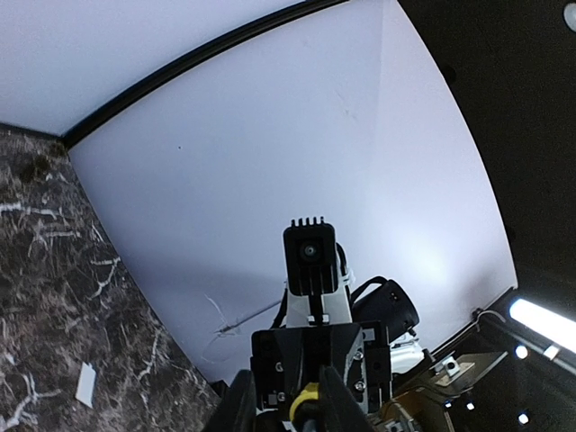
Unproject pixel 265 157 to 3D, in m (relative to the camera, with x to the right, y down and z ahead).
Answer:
(-0.033, -0.136, 0.693)

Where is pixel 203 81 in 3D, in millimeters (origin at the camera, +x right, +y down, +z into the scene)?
(-179, -318, 662)

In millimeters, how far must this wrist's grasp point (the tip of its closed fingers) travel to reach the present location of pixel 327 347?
85

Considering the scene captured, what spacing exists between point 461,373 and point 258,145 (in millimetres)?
851

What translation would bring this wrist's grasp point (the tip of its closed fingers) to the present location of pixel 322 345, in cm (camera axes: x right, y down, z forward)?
(2.3, 2.3, 8.2)

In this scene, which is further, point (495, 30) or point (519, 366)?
point (519, 366)

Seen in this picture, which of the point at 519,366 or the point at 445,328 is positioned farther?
the point at 519,366

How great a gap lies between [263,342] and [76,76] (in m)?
0.559

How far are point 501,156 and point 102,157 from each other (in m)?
2.978

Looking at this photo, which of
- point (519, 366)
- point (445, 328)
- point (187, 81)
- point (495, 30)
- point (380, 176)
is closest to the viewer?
point (187, 81)

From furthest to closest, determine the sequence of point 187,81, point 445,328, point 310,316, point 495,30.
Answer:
point 495,30, point 445,328, point 187,81, point 310,316

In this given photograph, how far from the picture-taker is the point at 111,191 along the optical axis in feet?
2.176

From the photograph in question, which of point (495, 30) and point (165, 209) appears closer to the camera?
point (165, 209)

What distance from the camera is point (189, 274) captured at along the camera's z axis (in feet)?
2.300

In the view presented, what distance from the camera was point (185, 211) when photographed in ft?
2.252

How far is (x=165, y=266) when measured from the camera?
693 millimetres

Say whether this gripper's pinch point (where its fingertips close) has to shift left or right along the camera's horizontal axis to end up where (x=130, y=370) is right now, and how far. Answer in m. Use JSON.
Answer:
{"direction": "left", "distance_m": 0.247}

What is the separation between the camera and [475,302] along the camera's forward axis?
2.595 feet

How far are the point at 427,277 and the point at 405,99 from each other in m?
0.476

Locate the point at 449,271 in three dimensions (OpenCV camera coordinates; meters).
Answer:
(0.474, 0.152, 0.769)

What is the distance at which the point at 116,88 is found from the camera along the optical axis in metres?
0.589

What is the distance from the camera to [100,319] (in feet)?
1.392

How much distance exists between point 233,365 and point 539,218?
277.3cm

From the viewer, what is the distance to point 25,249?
0.329 metres

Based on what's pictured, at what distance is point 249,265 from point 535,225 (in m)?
2.757

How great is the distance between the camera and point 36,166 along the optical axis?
1.411ft

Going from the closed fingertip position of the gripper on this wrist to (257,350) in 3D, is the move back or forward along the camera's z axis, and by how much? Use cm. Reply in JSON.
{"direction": "forward", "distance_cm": 11.3}
